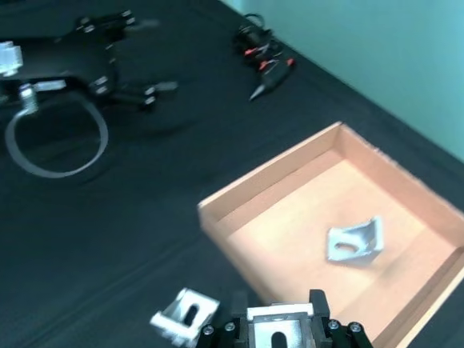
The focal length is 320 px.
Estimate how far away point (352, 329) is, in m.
0.137
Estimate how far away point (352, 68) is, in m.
0.799
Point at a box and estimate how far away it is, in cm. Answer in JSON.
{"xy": [270, 219], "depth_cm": 33.5}
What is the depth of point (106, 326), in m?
0.261
